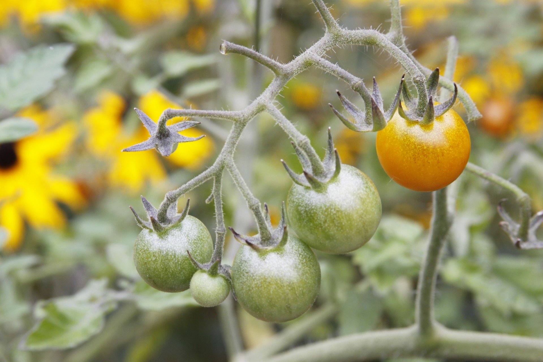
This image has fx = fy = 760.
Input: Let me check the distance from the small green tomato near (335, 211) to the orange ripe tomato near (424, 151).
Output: about 29 mm
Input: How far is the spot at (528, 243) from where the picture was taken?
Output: about 234 mm
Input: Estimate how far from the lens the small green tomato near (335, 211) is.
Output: about 200 mm
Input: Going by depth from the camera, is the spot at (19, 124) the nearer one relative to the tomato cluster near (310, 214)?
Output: no
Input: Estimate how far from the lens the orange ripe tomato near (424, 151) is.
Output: about 201 mm
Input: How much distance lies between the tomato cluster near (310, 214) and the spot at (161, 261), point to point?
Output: about 44 mm
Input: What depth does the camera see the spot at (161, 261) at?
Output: about 211 mm
